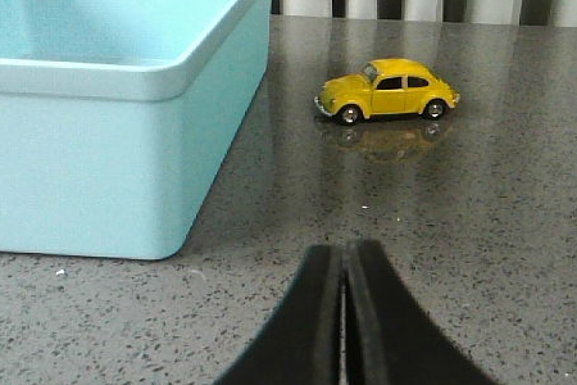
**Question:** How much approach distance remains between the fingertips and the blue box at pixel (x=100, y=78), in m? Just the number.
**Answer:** 0.156

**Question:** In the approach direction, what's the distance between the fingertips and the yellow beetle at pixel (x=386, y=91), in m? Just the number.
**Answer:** 0.350

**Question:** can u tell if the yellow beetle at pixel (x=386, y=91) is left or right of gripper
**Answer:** right

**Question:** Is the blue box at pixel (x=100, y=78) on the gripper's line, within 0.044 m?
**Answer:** No.

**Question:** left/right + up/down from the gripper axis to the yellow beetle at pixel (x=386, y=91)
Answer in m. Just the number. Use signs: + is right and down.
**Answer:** (0.027, 0.067)

